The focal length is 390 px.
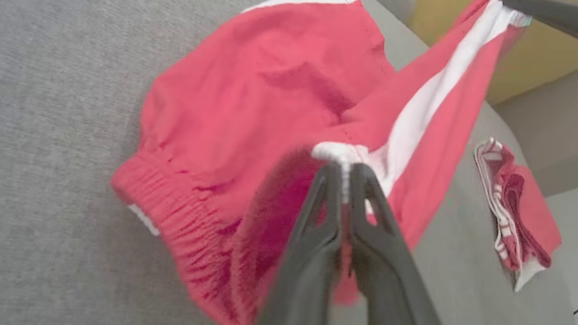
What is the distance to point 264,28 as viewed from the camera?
0.25 m

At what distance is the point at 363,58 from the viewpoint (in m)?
0.32

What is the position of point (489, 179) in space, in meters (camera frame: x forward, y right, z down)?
(0.453, 0.246, 0.022)

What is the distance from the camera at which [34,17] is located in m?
0.18

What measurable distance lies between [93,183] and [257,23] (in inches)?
5.25

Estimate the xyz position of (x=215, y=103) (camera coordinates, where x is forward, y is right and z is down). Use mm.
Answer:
(207, -38, -31)

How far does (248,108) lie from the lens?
21.5 centimetres

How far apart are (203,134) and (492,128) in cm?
56.6

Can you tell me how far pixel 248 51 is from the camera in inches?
9.34

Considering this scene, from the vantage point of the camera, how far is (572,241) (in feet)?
3.03

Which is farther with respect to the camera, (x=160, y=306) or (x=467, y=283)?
(x=467, y=283)

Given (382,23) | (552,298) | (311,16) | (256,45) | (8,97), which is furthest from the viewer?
(552,298)

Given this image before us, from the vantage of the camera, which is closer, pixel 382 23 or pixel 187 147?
pixel 187 147

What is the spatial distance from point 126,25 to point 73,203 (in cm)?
9.4

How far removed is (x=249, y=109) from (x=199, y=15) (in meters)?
0.07

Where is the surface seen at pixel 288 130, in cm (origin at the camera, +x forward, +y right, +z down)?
(23.3, 0.0, -1.9)

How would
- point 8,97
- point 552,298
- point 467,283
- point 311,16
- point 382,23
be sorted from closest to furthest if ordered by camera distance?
point 8,97 → point 311,16 → point 467,283 → point 382,23 → point 552,298

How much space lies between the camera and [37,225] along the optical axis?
0.520 feet

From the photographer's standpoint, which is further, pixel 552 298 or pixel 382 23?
pixel 552 298

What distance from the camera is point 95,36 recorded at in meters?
0.19

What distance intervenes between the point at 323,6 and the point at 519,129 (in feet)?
2.46

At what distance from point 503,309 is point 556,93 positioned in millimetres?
633

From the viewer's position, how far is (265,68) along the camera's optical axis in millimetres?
236
